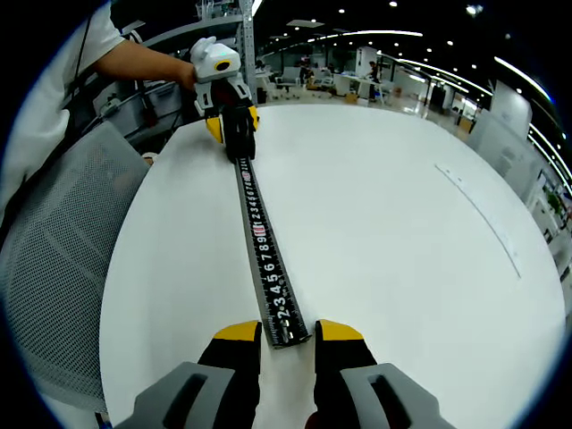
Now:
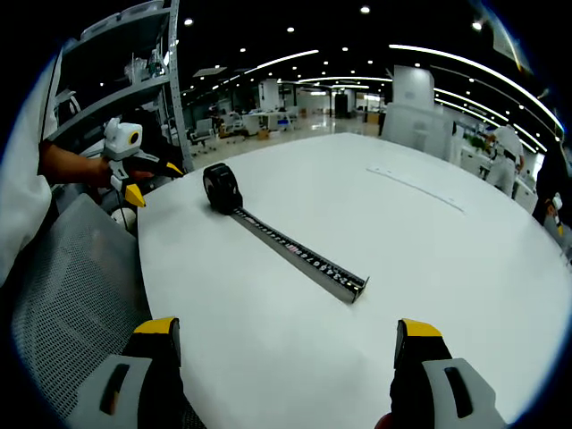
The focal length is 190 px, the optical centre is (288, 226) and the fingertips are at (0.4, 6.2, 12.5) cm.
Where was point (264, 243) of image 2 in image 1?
[240, 209]
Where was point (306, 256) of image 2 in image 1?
[264, 250]
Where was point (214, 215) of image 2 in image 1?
[222, 160]
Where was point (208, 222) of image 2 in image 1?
[212, 166]
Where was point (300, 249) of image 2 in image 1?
[267, 236]
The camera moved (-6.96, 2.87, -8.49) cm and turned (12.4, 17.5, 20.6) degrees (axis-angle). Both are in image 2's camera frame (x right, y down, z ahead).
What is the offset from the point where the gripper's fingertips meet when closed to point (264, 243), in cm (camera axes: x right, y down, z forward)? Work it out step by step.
Match in image 1: (240, 209)
Lens distortion: small
Corrected for the turn = (240, 209) rotated by (-12.4, -17.5, -20.6) degrees = (175, 283)
Parallax in x = 175 - 264 = -89 px
Pixels from centre = 175 - 288 = -113 px
Depth = (focal length * move right - pixels from centre * move ahead) / parallax = (190 * (-6.96) - (-113) * (-8.49)) / (-89) = (-1322.4 - 959.37) / (-89) = -2281.77 / (-89) = 25.6 cm
Right of the camera = (x - centre x) * depth / focal length = (264 - 288) * 25.6 / 190 = -3.2 cm
Down from the camera = (y - centre y) * depth / focal length = (243 - 226) * 25.6 / 190 = 2.3 cm
Offset = (right, down, depth) - fingertips = (-3.2, 2.3, 25.6) - (0.4, 6.2, 12.5) = (-3.6, -3.9, 13.1) cm
Is that point where the fingertips would close? no
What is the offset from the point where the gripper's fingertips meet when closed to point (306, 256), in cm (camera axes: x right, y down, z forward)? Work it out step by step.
Match in image 1: (264, 250)
Lens distortion: small
Corrected for the turn = (264, 250) rotated by (-12.4, -17.5, -20.6) degrees = (218, 317)
Parallax in x = 218 - 306 = -88 px
Pixels from centre = 218 - 288 = -70 px
Depth = (focal length * move right - pixels from centre * move ahead) / parallax = (190 * (-6.96) - (-70) * (-8.49)) / (-88) = (-1322.4 - 594.3) / (-88) = -1916.7 / (-88) = 21.8 cm
Right of the camera = (x - centre x) * depth / focal length = (306 - 288) * 21.8 / 190 = 2.1 cm
Down from the camera = (y - centre y) * depth / focal length = (256 - 226) * 21.8 / 190 = 3.4 cm
Offset = (right, down, depth) - fingertips = (2.1, 3.4, 21.8) - (0.4, 6.2, 12.5) = (1.7, -2.8, 9.3) cm
Is that point where the fingertips would close? no
